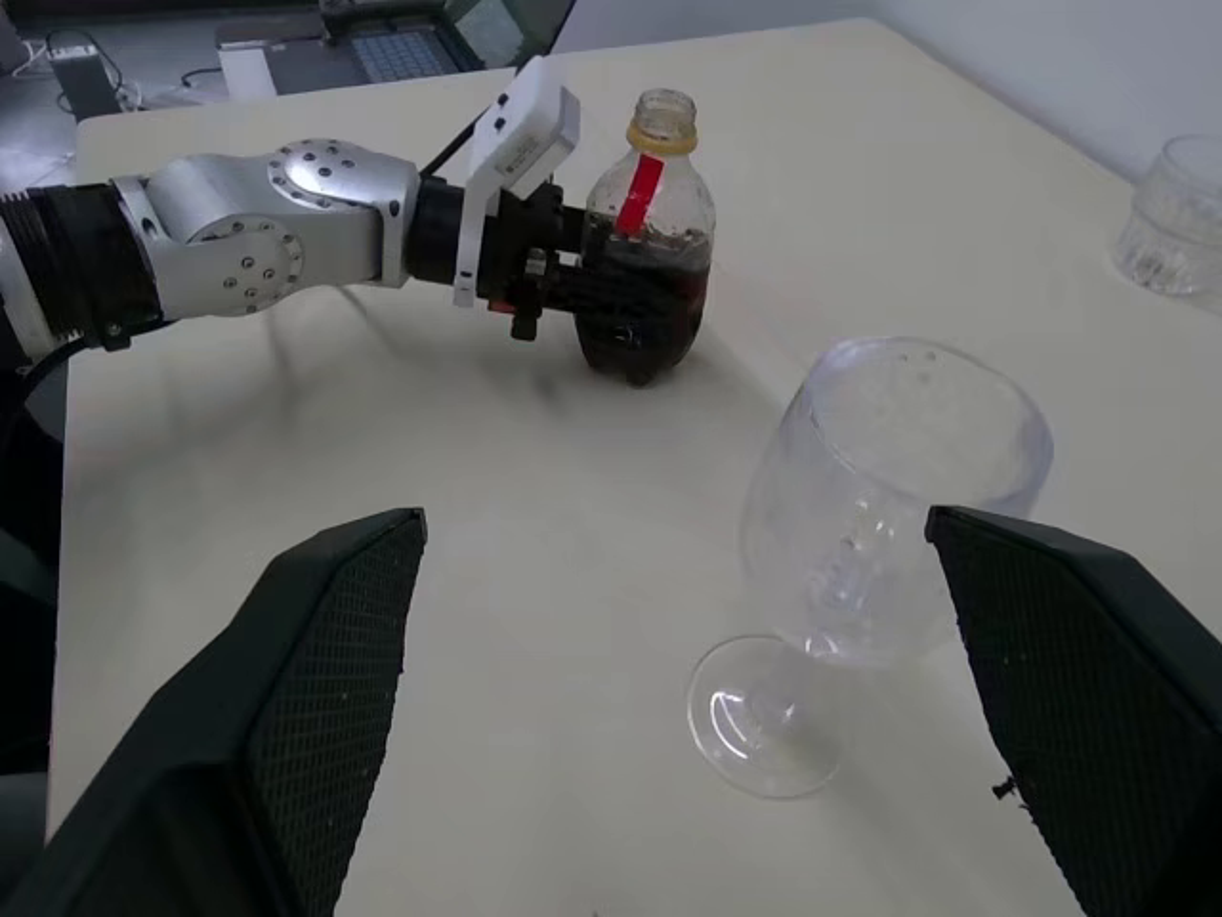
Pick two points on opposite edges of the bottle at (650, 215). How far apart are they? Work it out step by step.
Real span ≈ 14.6 cm
Edge pixels: (631, 382), (665, 90)
Apparent span = √((665 - 631)² + (382 - 90)²) = 294 px
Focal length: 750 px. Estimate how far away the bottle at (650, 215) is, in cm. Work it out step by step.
Distance = focal length · real span / apparent span = 750 · 14.6 / 294 = 37.2 cm
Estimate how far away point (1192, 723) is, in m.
0.059
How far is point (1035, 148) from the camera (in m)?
0.638
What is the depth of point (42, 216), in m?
0.296
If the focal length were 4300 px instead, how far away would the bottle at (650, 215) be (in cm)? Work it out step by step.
Distance = focal length · real span / apparent span = 4300 · 14.6 / 294 = 213.5 cm
